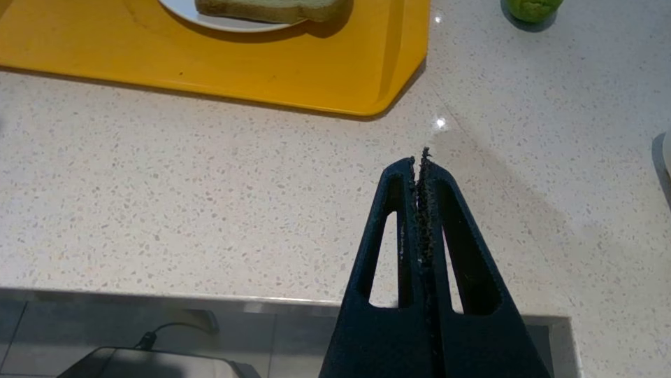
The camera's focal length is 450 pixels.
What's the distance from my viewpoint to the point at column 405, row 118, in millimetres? roughly 406 millimetres
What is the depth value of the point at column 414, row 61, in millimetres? roughly 403 millimetres
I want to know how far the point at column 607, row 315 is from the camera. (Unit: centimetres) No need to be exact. roughly 33 centimetres
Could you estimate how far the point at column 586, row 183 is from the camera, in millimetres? roughly 381 millimetres
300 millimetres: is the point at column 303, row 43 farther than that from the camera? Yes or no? yes
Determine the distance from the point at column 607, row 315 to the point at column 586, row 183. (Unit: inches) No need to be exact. roughly 5 inches
